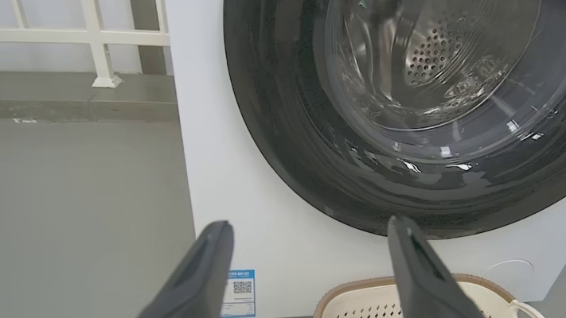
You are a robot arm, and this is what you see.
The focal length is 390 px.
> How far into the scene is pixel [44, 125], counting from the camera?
45.0 inches
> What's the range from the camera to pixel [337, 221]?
19.7 inches
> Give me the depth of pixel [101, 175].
37.0 inches
